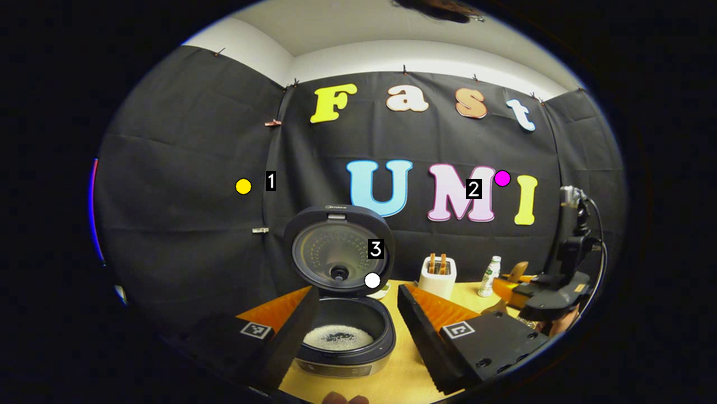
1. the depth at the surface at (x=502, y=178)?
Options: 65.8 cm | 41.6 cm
65.8 cm
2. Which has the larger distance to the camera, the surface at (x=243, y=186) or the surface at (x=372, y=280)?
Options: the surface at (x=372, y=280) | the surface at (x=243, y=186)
the surface at (x=243, y=186)
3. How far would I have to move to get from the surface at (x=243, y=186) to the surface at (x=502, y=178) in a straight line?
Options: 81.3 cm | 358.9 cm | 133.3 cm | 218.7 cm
133.3 cm
